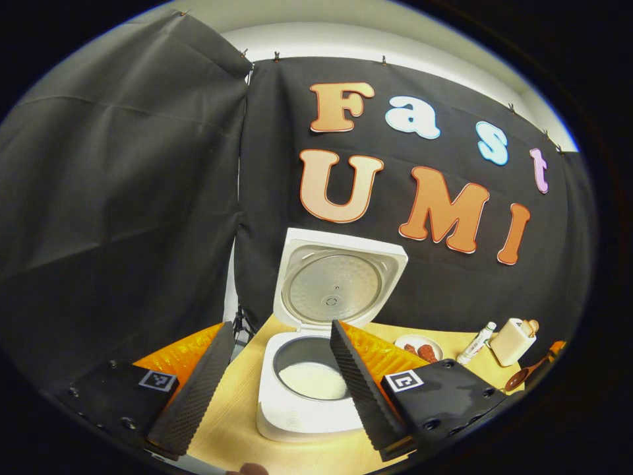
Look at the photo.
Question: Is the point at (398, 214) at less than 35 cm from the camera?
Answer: no

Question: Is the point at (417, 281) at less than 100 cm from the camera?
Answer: yes

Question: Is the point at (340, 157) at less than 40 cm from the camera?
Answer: no

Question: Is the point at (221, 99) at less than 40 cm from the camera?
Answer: no

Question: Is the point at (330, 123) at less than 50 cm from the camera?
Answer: no

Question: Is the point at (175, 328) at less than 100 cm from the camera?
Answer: yes

